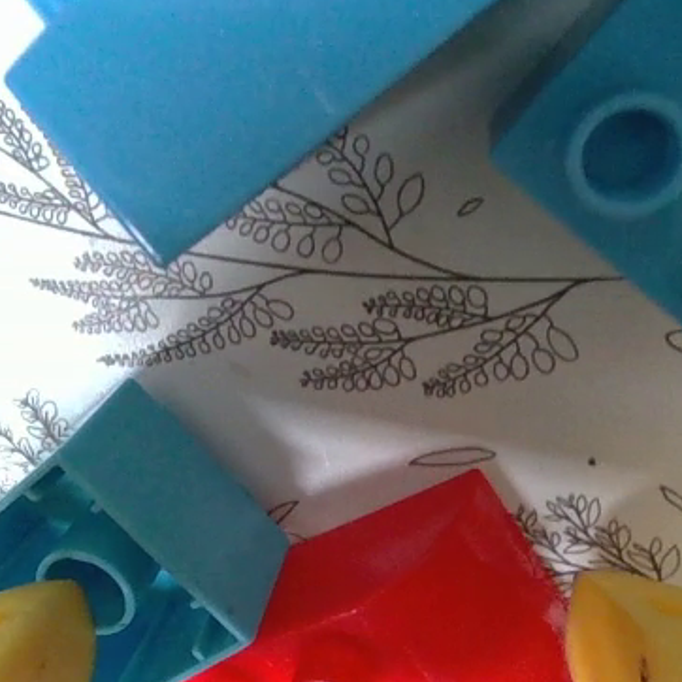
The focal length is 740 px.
Query: With focus locked on the red brick seen at (x=372, y=660), does the smooth-sided blue brick seen at (x=277, y=29) sit behind the focus or in front of the focus?
Result: In front of the focus
Query: Would shifting the smooth-sided blue brick seen at (x=277, y=29) to the right, in the camera's view, reduce its clearance from the upturned blue brick seen at (x=117, y=547)?
Result: No
Query: Suppose a sound pulse were emitted from the camera. Which would it hit later, the smooth-sided blue brick seen at (x=277, y=29) or the red brick seen at (x=372, y=660)?
Result: The red brick
Query: Which is nearer the left edge of the frame, the upturned blue brick seen at (x=117, y=547) or the red brick seen at (x=372, y=660)?
Result: The upturned blue brick
Query: Reading the photo as a north-up map, which of the red brick seen at (x=372, y=660) or the upturned blue brick seen at (x=117, y=547) would you reach first when walking in from its southern edge?
Result: The red brick
